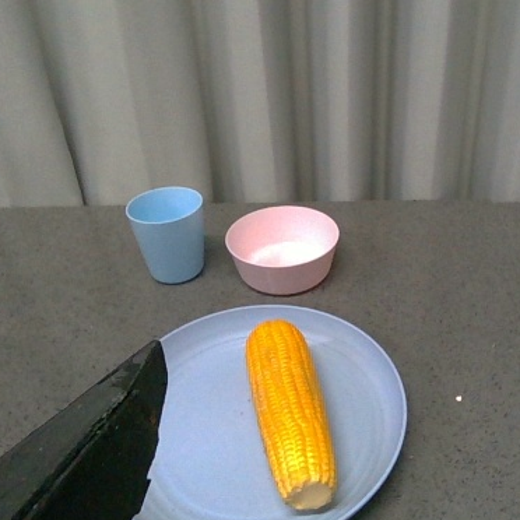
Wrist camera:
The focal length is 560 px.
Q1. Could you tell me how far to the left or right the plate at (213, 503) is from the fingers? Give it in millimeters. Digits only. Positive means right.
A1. -89

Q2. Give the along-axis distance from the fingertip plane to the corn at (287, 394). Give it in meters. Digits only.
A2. 0.203

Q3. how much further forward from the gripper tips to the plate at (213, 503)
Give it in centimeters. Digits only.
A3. 14.9

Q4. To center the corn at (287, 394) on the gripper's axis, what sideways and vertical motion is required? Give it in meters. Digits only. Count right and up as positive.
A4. -0.043, -0.225

